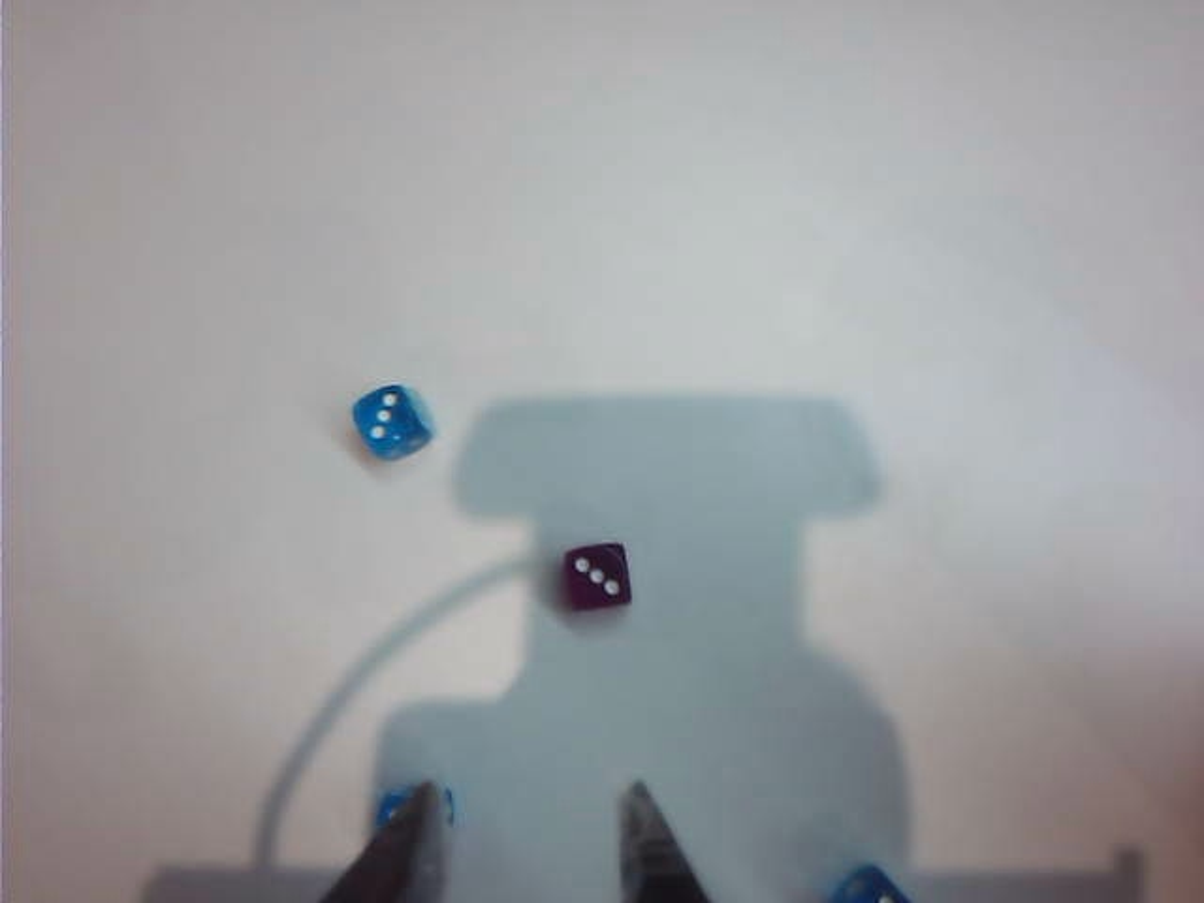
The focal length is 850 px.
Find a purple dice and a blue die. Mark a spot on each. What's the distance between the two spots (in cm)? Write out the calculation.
Purple dice: pixel (595, 569), depth ≈ 16.2 cm
Blue die: pixel (396, 424), depth ≈ 17.0 cm
Offset across the image ≈ 4.9 cm
Depth offset = 17.0 − 16.2 = 0.8 cm
Distance = √(offset across the image² + depth offset²) = √(4.9² + 0.8²) = 5.0 cm
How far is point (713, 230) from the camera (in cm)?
18.7
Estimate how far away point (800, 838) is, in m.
0.16
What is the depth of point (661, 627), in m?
0.17
